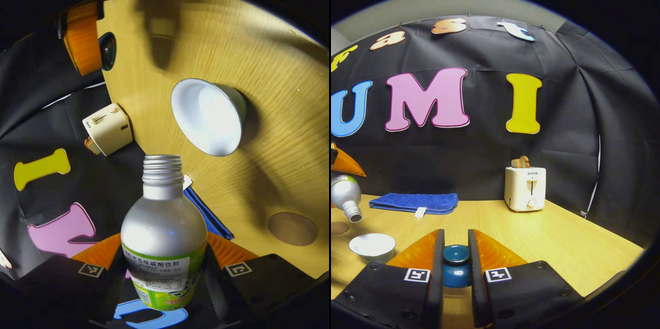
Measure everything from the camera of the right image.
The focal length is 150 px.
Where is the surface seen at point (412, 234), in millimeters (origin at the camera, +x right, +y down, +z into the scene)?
(-192, 200, 281)

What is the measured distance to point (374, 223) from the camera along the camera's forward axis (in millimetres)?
285

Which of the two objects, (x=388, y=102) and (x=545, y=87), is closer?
(x=388, y=102)

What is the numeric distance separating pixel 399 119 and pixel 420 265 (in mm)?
639

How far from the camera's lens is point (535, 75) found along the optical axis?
1.860 feet

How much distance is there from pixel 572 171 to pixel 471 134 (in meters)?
0.51

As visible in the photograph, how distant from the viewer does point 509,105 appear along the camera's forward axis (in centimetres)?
58.3

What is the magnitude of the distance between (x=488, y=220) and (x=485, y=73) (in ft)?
2.15

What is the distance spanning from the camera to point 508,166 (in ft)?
2.16

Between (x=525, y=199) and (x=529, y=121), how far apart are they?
37.2 centimetres

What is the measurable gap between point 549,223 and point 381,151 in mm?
743

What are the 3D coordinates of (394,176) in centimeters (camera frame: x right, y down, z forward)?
(-46.1, 6.3, 55.6)

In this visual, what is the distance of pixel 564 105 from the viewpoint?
0.61 meters

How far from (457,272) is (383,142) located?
672 millimetres

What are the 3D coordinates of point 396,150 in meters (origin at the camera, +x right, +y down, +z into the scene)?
(-0.430, -0.077, 0.531)

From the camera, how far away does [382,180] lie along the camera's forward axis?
0.54 metres

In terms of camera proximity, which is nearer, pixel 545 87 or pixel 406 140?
pixel 406 140

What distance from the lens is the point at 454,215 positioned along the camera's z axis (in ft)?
1.51

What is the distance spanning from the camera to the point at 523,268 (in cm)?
6.5

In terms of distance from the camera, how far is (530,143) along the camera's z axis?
648 millimetres
